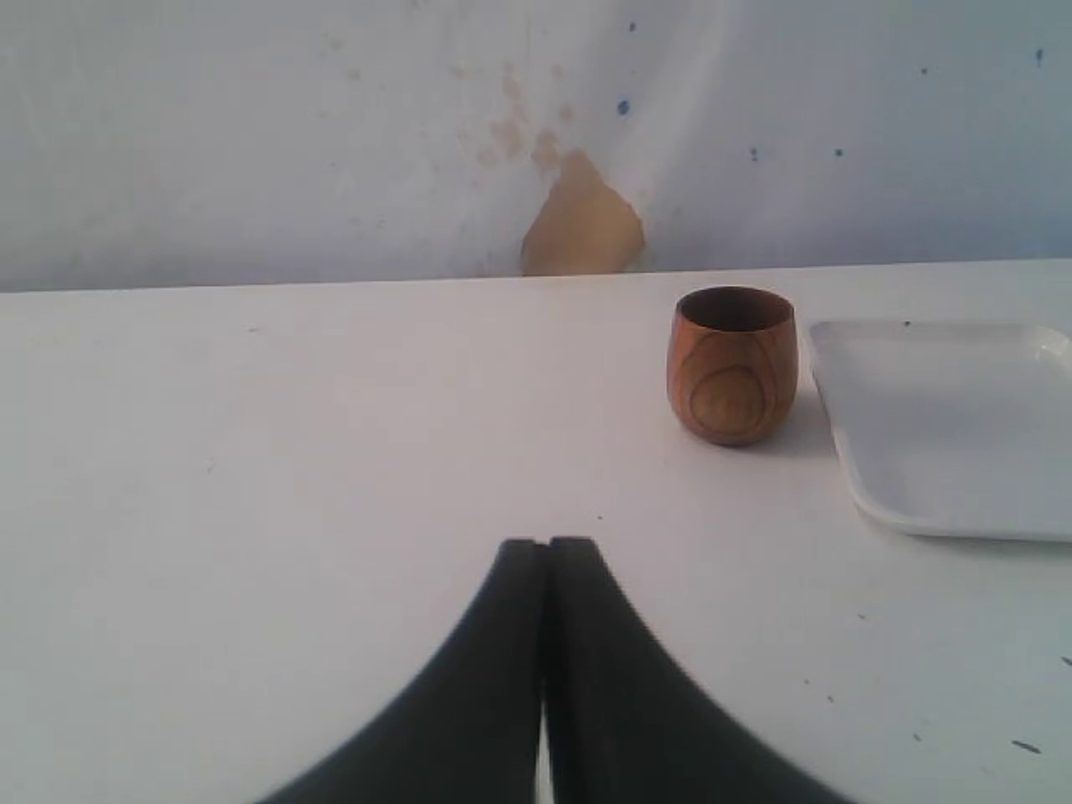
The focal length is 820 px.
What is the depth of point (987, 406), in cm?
50.3
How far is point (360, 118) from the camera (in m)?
0.70
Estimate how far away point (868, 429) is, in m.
0.49
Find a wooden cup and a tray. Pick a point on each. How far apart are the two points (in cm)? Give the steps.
Wooden cup: pixel (732, 362), depth ≈ 45.3 cm
Tray: pixel (955, 421), depth ≈ 49.0 cm
Offset in the image plane ≈ 14.3 cm
Depth offset = 49.0 - 45.3 = 3.7 cm
Total distance = √(offset in the image plane² + depth offset²) = √(14.3² + 3.7²) = 14.8 cm
